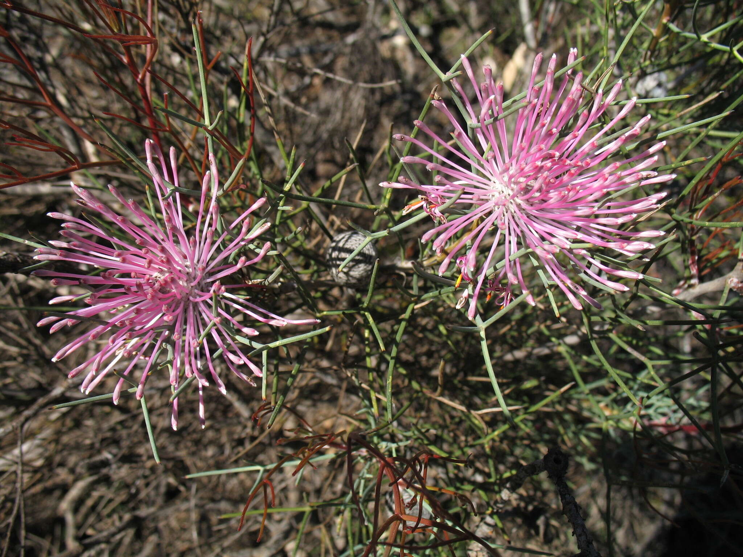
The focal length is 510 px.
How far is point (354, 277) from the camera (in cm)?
11.9
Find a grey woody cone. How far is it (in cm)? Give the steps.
Pixel: (356, 264)
Edges: (343, 232), (358, 285)
Size in the image = √((358 − 343)² + (285 − 232)²) = 55 px
Physical size ≈ 1.3 cm
Distance from the camera = focal length × physical size ÷ size in the image = 510 × 1.3 ÷ 55 = 12.1 cm
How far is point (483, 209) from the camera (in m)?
0.099
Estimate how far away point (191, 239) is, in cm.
10.4
